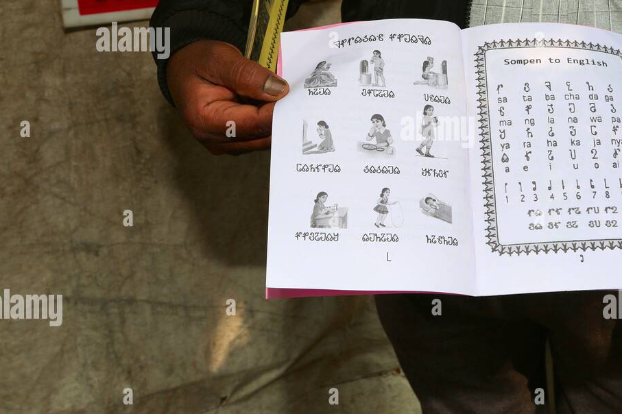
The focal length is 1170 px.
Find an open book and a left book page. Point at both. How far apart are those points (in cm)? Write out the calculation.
Open book: at (467, 162), depth ≈ 88.4 cm
Left book page: at (372, 162), depth ≈ 85.6 cm
Difference in the image plane ≈ 7.0 cm
Depth difference = 88.4 - 85.6 = 2.8 cm
Distance = sqrt(difference in the image plane^2 + depth difference^2) = sqrt(7.0^2 + 2.8^2) = 7.5 cm
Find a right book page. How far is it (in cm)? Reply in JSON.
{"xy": [564, 165], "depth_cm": 87.6}
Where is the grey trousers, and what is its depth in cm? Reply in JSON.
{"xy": [511, 361], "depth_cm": 118.5}
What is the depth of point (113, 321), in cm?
143.7
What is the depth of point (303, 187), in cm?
84.8
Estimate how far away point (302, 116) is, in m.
0.862
